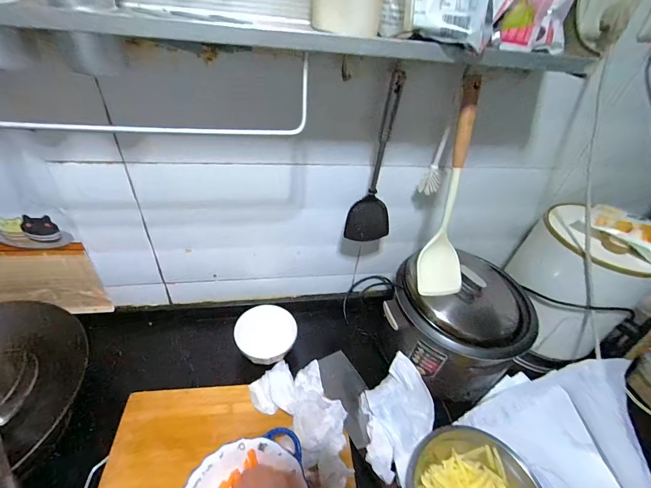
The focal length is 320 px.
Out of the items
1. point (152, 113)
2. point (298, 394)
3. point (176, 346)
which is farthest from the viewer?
point (176, 346)

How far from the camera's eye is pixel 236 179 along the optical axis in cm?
62.6

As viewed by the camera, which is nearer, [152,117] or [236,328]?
[152,117]

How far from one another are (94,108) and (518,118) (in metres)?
0.836

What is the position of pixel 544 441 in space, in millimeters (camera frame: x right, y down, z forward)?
(435, 393, 641)

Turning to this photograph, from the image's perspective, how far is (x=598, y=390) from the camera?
63.7 cm

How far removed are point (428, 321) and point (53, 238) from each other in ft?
2.423

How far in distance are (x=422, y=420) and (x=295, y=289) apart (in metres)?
0.399

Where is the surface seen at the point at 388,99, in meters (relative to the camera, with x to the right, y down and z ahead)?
(0.099, -0.229, 0.511)

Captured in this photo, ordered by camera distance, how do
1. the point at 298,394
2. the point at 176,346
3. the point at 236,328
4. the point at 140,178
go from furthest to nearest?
the point at 176,346 > the point at 236,328 > the point at 298,394 > the point at 140,178

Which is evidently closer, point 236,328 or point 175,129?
point 175,129

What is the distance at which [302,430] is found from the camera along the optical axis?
59.5 centimetres

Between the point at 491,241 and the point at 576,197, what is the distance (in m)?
0.307

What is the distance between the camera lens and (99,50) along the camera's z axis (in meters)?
0.435

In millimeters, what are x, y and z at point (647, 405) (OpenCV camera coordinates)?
(815, 409, 816)

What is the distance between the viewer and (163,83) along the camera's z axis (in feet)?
1.619

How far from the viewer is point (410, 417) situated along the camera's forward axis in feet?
2.044

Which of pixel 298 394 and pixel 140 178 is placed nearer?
pixel 140 178

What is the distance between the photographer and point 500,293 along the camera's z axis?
69.9 cm

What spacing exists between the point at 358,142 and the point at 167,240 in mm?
436

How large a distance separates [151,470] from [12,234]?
0.502 m

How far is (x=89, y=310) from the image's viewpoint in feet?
2.501

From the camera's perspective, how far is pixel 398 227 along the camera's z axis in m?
0.760
